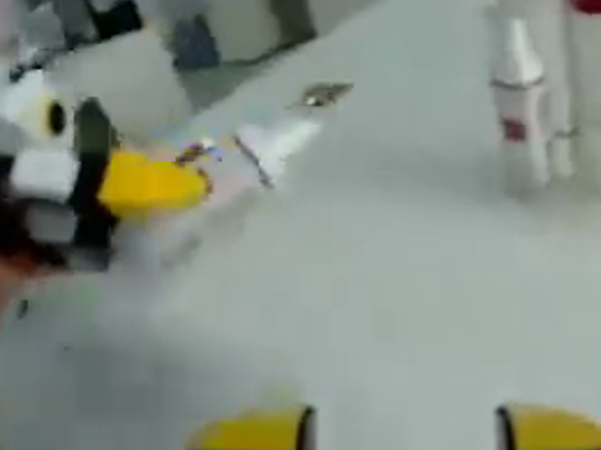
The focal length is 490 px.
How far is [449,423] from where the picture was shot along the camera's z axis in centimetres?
18.9

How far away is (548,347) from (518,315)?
0.026 m

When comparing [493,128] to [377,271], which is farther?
[493,128]

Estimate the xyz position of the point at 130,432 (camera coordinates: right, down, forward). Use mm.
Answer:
(-103, 119, 250)

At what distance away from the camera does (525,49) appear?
22.9 centimetres

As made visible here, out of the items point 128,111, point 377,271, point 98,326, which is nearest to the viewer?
point 377,271

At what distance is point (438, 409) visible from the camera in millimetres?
196

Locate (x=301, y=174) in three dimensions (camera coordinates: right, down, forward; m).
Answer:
(0.001, -0.043, 0.413)

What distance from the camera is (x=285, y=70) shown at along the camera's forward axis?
2.279 ft

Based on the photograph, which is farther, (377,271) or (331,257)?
(331,257)

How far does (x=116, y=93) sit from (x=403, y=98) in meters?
1.718

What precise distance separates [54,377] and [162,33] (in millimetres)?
4480

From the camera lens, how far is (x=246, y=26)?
3.520 metres

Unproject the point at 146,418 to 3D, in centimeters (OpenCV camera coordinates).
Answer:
(-9.3, 11.1, 25.6)

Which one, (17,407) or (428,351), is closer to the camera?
(428,351)

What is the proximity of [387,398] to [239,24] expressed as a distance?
12.248 ft

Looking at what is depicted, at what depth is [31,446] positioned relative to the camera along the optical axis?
26.6 centimetres

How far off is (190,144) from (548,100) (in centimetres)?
42.7

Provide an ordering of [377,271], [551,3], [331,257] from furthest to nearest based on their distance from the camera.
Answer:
[331,257]
[377,271]
[551,3]

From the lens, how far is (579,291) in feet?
0.693

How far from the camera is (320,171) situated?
1.328ft

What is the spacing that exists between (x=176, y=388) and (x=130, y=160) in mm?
135

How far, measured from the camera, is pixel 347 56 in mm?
650
